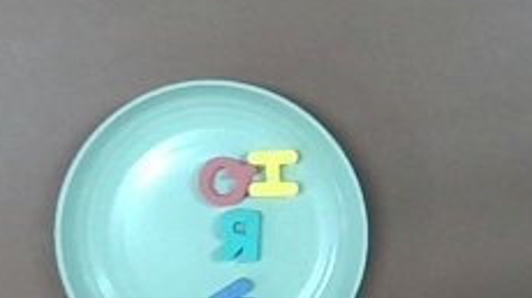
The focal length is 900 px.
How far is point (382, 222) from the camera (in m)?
0.589
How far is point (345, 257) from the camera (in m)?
0.575
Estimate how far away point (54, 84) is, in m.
0.590
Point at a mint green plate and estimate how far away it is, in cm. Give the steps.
Pixel: (137, 229)
Edges: (56, 235), (366, 235)
Size in the image = 366 − 56 = 310 px
Real size ≈ 19.9 cm
Distance = focal length × real size ÷ size in the image = 900 × 19.9 ÷ 310 = 57.8 cm
